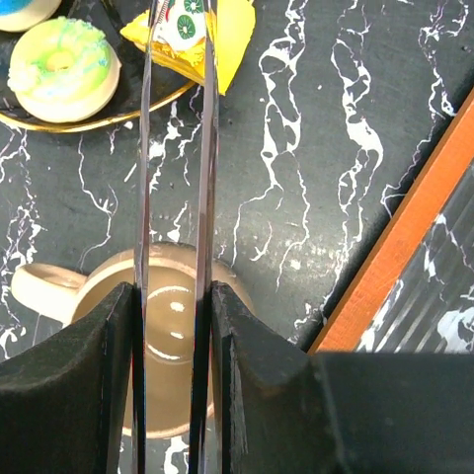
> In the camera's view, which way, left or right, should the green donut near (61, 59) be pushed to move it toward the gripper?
right
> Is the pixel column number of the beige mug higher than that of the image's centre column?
no
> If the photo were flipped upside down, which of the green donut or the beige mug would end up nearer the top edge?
the beige mug
